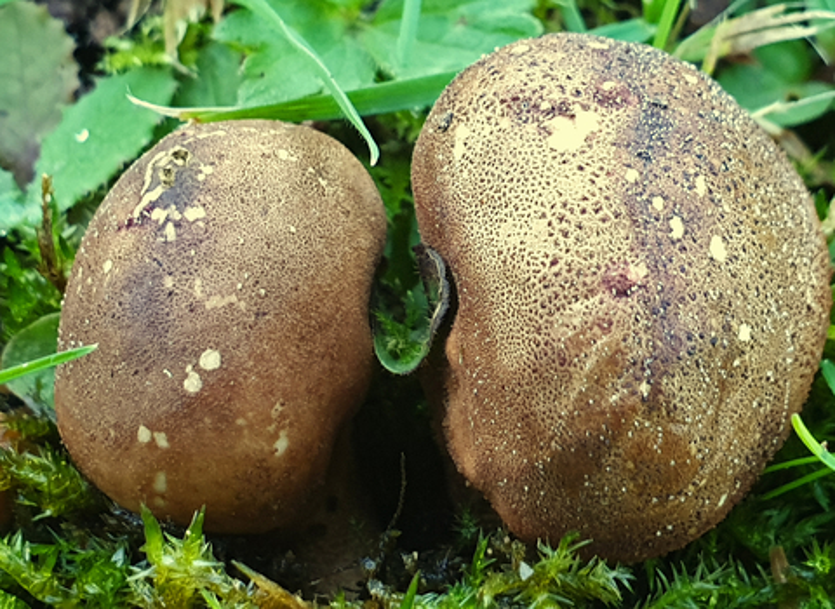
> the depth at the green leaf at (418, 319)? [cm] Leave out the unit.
12.9
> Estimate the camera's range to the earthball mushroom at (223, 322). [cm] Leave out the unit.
11.4
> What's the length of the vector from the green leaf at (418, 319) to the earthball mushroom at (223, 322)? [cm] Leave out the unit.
2.4
